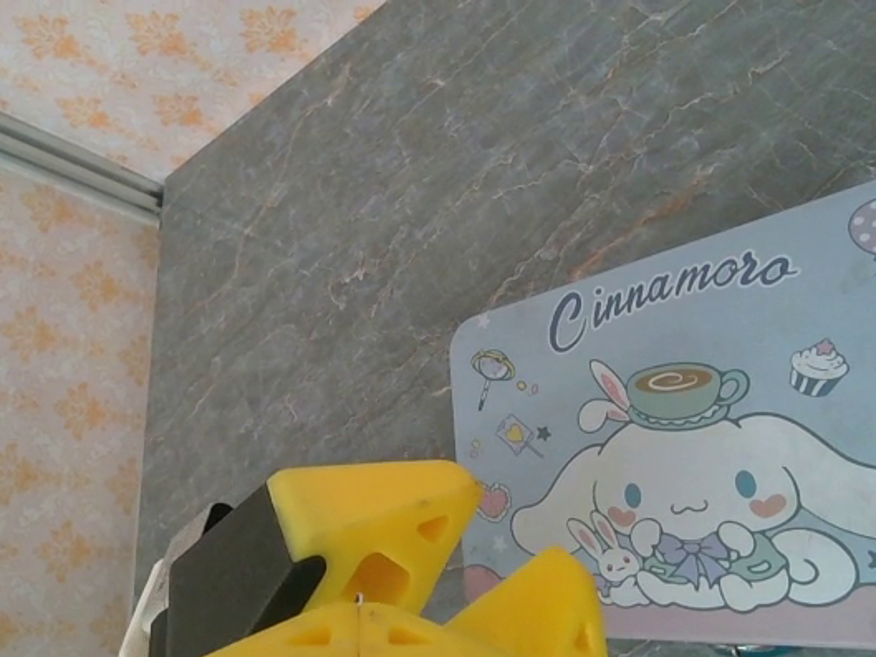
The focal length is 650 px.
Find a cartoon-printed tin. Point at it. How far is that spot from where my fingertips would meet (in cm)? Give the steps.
Where the fingertips would meet: pixel (365, 635), depth ~ 9.3 cm
Cartoon-printed tin: pixel (689, 464), depth ~ 20.8 cm
Forward = object depth - fingertip depth = 20.8 - 9.3 = 11.5 cm
Right of the fingertips ~ 10.5 cm
Down from the fingertips ~ -1.2 cm
Total distance = sqrt(forward**2 + right**2 + down**2) = sqrt(11.5**2 + 10.5**2 + (-1.2)**2) = 15.6 cm
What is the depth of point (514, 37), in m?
0.39
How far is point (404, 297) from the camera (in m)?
0.42
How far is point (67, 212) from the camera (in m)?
0.69
